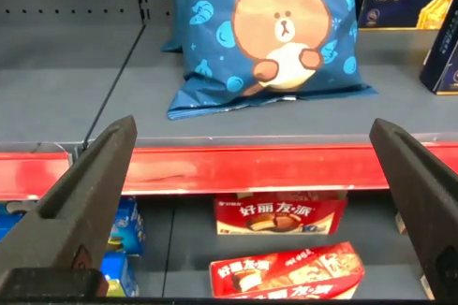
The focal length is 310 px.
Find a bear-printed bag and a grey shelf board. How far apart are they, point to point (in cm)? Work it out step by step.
Bear-printed bag: pixel (267, 24), depth: about 27.1 cm
Grey shelf board: pixel (439, 117), depth: about 29.8 cm
Difference across the image: about 18.9 cm
Depth difference = 29.8 - 27.1 = 2.7 cm
Distance = sqrt(difference across the image^2 + depth difference^2) = sqrt(18.9^2 + 2.7^2) = 19.1 cm
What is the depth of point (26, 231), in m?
0.071
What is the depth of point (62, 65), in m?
0.366
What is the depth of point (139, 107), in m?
0.304
